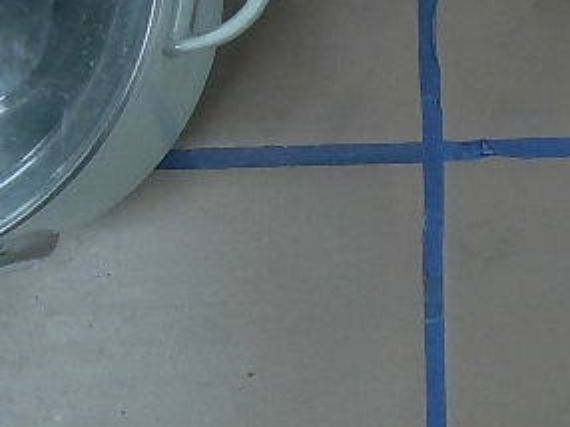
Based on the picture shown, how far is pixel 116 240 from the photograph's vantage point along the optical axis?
46.2 cm

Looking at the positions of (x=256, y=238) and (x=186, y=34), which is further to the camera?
(x=256, y=238)

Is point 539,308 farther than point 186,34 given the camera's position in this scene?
Yes

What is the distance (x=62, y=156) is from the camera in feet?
1.07

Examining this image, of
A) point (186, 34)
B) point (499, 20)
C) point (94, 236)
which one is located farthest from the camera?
point (94, 236)

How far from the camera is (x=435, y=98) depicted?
44.1cm

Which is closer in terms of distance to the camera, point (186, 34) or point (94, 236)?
point (186, 34)

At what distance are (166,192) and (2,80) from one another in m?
0.09

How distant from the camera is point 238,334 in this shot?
0.46m

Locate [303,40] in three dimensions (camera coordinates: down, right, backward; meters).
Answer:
(-0.082, 0.009, -0.443)

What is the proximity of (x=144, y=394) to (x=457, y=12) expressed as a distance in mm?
243

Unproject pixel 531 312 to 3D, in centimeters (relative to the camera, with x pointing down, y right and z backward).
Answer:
(4.9, 12.3, -45.0)

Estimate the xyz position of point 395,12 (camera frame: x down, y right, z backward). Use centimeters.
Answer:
(-9.5, 5.3, -43.8)

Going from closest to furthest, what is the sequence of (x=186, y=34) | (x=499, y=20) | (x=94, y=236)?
(x=186, y=34) → (x=499, y=20) → (x=94, y=236)

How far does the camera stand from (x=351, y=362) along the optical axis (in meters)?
0.46

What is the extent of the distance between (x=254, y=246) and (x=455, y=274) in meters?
0.10

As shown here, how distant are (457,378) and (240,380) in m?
0.11

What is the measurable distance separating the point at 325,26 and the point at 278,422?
197mm

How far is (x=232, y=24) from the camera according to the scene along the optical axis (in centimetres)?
32.4

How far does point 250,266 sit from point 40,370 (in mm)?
117

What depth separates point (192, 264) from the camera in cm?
46.1

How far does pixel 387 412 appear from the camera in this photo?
1.515 feet

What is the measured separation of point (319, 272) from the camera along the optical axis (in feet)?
1.50
